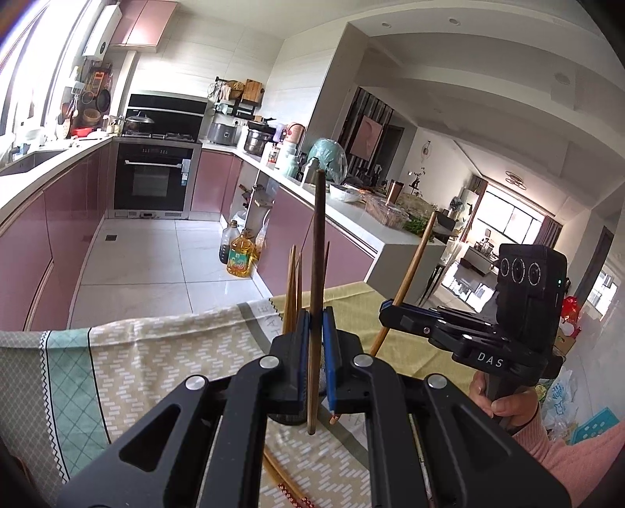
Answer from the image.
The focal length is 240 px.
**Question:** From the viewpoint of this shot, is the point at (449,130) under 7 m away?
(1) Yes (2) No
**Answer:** (1)

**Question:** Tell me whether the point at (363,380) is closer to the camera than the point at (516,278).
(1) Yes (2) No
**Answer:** (1)

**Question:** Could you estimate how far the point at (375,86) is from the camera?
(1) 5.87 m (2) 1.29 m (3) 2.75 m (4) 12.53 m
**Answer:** (3)

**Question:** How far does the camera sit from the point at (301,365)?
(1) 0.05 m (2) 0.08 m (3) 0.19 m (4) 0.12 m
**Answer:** (2)

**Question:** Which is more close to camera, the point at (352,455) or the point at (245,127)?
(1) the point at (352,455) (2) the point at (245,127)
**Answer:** (1)

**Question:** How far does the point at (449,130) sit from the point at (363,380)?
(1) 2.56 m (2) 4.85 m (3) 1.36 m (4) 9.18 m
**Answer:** (2)

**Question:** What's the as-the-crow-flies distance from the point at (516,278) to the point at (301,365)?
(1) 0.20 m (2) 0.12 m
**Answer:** (1)

